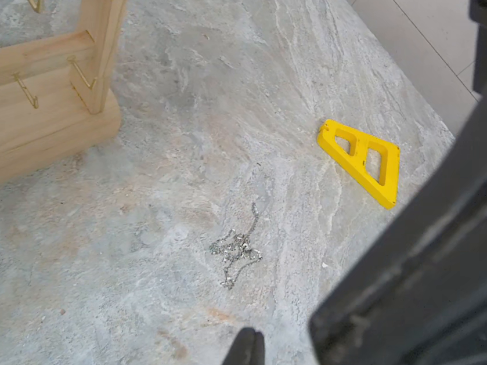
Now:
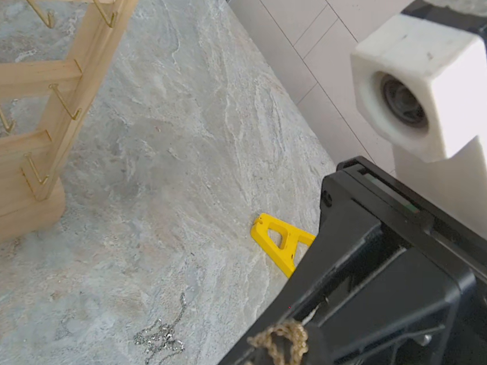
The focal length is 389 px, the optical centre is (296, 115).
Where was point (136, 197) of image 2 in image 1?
[193, 108]
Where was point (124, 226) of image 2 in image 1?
[185, 137]
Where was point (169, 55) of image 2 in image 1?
out of view
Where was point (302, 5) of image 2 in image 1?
out of view
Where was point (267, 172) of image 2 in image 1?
[328, 77]
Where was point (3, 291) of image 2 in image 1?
[73, 205]
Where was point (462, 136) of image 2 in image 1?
out of view
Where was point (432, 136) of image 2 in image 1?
moved
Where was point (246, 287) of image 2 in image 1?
[319, 194]
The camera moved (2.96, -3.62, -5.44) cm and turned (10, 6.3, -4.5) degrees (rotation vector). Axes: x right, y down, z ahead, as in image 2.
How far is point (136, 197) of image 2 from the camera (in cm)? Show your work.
Same point in image 1: (193, 108)
Lens distortion: small, but non-square pixels can throw off triangulation
Depth ~ 47.2 cm
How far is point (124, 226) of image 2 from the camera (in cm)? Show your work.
Same point in image 1: (185, 137)
Lens distortion: small, but non-square pixels can throw off triangulation
Depth ~ 44.2 cm
